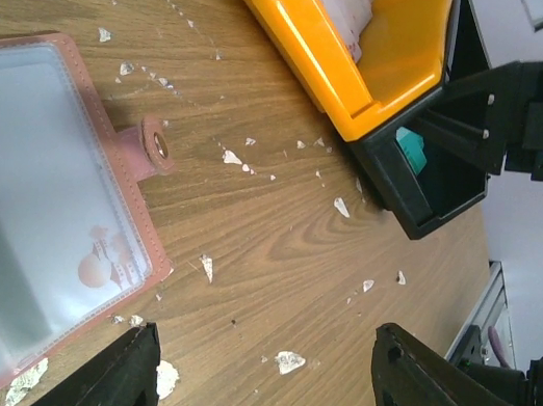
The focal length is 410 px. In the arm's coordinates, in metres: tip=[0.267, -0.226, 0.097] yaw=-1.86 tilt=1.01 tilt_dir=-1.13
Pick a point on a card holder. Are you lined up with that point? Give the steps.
Card holder: at (45, 239)
Spot straight below the gripper: (96, 323)
Offset right in the image ≈ -0.020 m
Offset up in the image ≈ 0.029 m
Image right, in the arm's axes = (cos(yaw), sin(yaw)) = (cos(-1.86), sin(-1.86)) = (-0.285, -0.958)
Image up, in the arm's axes = (-sin(yaw), cos(yaw)) = (0.958, -0.285)
Move = offset right × image right + offset up × image up = -0.020 × (-0.285, -0.958) + 0.029 × (0.958, -0.285) = (0.033, 0.011) m
New position = tip + move = (0.267, -0.226) + (0.033, 0.011) = (0.300, -0.215) m
Distance to move = √(0.033² + 0.011²) = 0.035 m
Lined up (within 0.02 m)? 0.035 ≥ 0.02, so no
